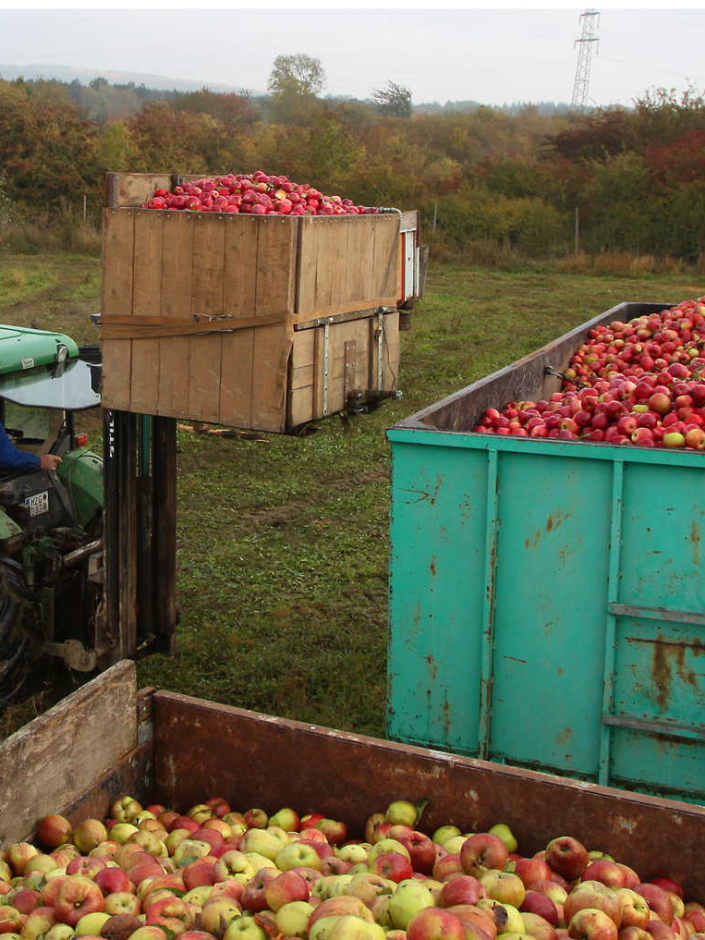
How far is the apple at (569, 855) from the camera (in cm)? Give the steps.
Edge pixels: (566, 836), (567, 880)
Physical span ≈ 14.8 cm
Span in pixels = √((567 − 566)² + (880 − 836)²) = 44 px
Focal length ≈ 1060 px
Depth = focal length × physical span ÷ span in pixels = 1060 × 14.8 ÷ 44 = 356.5 cm
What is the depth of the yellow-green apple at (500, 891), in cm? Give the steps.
Edge pixels: (481, 884), (523, 884)
Physical span ≈ 13.0 cm
Span in pixels = 523 − 481 = 42 px
Depth = focal length × physical span ÷ span in pixels = 1060 × 13.0 ÷ 42 = 328.1 cm
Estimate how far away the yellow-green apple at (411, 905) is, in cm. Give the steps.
Edge pixels: (392, 925), (431, 893)
Physical span ≈ 14.4 cm
Span in pixels = √((431 − 392)² + (925 − 893)²) = 50 px
Depth = focal length × physical span ÷ span in pixels = 1060 × 14.4 ÷ 50 = 305.3 cm
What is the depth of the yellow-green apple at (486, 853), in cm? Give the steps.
Edge pixels: (459, 856), (508, 856)
Physical span ≈ 16.2 cm
Span in pixels = 508 − 459 = 49 px
Depth = focal length × physical span ÷ span in pixels = 1060 × 16.2 ÷ 49 = 350.4 cm
